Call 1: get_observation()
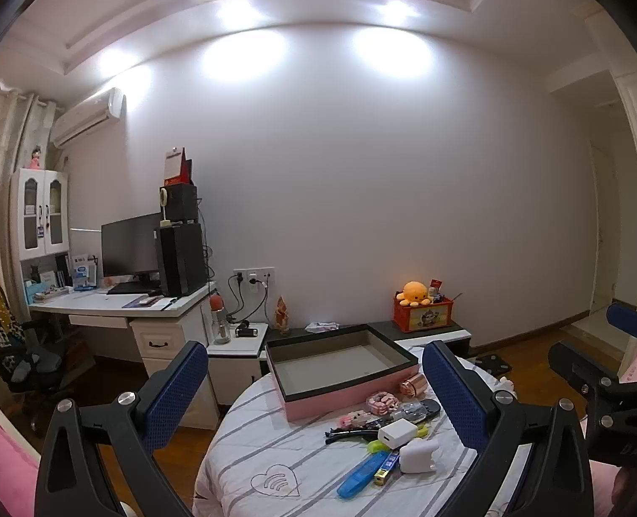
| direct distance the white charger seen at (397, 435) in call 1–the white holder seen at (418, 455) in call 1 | 47mm. |
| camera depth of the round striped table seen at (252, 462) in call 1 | 285mm. |
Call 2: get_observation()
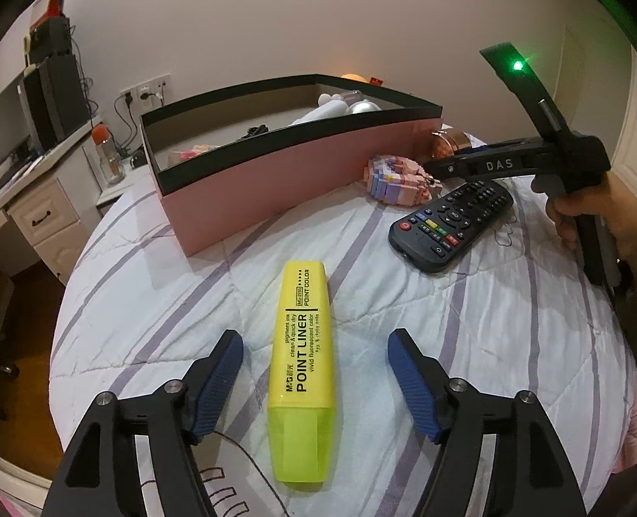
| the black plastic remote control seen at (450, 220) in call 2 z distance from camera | 159mm. |
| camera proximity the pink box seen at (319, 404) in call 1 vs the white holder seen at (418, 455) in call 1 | The white holder. |
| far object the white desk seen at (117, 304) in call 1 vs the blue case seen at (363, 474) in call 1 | The white desk. |
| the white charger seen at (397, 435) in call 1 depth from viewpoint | 292mm. |
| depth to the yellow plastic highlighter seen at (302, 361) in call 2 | 93mm. |
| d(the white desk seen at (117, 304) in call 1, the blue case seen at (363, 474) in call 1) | 1325mm. |
